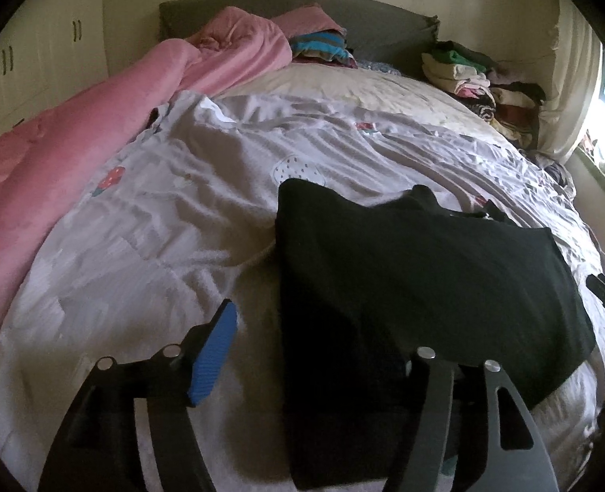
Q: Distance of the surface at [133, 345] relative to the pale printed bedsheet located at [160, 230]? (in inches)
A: 4.6
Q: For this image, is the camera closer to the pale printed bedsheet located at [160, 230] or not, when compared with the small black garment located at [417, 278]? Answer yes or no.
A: No
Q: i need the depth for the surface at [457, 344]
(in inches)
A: 5.3
